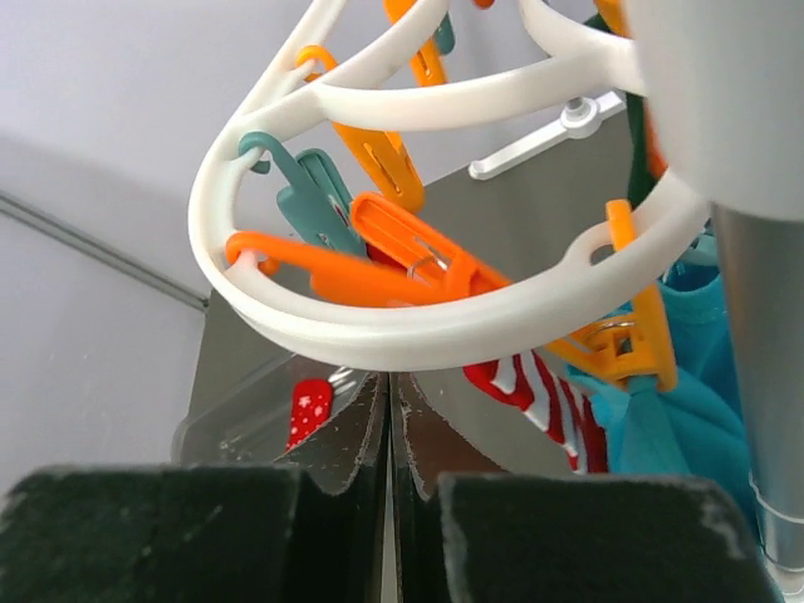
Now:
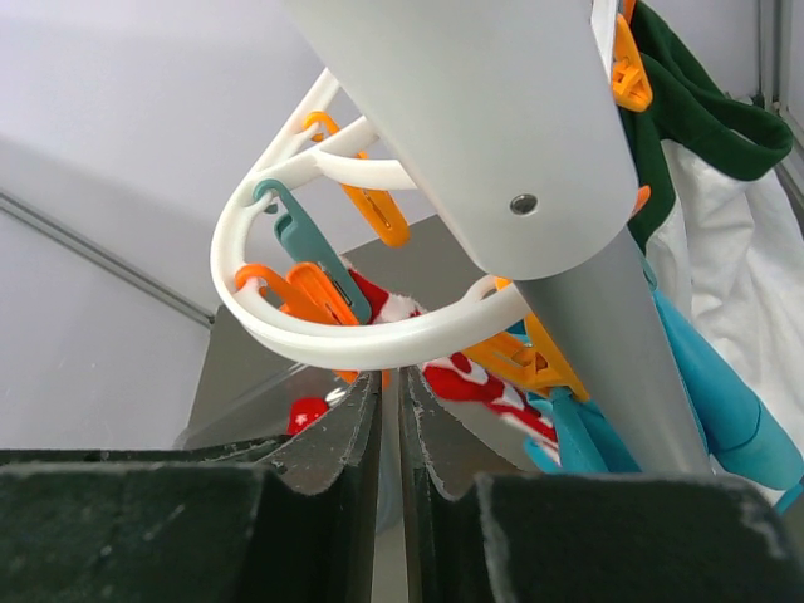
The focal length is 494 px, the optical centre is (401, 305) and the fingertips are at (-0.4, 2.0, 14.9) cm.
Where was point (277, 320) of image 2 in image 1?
[285, 303]
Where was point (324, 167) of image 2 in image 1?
[330, 107]
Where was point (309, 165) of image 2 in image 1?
[309, 105]
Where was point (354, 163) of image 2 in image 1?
[374, 97]
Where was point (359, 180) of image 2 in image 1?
[381, 120]
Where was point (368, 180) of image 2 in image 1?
[394, 119]
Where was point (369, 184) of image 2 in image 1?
[395, 124]
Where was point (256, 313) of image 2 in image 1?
[255, 294]
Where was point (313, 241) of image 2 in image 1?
[315, 208]
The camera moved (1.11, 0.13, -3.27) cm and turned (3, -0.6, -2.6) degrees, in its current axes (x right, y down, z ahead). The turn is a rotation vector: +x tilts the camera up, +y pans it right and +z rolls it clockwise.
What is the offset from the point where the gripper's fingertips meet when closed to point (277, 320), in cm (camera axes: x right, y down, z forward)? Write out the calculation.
Same point in image 1: (285, 303)
Lens distortion: small
Corrected for the turn = (285, 303) rotated by (-3, 0.6, 2.6) degrees = (290, 324)
Disparity in x = 290 - 277 = 13 px
Pixels from centre = 290 - 401 = -111 px
Depth = (focal length * move right - pixels from centre * move ahead) / disparity = (494 * 1.11 - (-111) * (-3.27)) / 13 = (548.34 - 362.97) / 13 = 185.37 / 13 = 14.3 cm
Right of the camera = (x - centre x) * depth / focal length = (277 - 401) * 14.3 / 494 = -3.6 cm
Down from the camera = (y - centre y) * depth / focal length = (320 - 305) * 14.3 / 494 = 0.4 cm
Offset = (right, down, depth) - fingertips = (-3.6, 0.4, 14.3) - (-0.4, 2.0, 14.9) = (-3.2, -1.6, -0.6) cm
Would the fingertips close on that exact spot? maybe
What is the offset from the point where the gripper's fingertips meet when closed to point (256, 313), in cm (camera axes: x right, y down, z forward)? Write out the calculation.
Same point in image 1: (255, 294)
Lens distortion: small
Corrected for the turn = (255, 294) rotated by (-3, 0.6, 2.6) degrees = (261, 313)
Disparity in x = 261 - 256 = 5 px, too small to triangulate
Estimated depth ≈ 13.9 cm
Right of the camera = (x - centre x) * depth / focal length = (256 - 401) * 13.9 / 494 = -4.1 cm
Down from the camera = (y - centre y) * depth / focal length = (313 - 305) * 13.9 / 494 = 0.2 cm
Offset = (right, down, depth) - fingertips = (-4.1, 0.2, 13.9) - (-0.4, 2.0, 14.9) = (-3.7, -1.8, -1.0) cm
Would the fingertips close on that exact spot? no
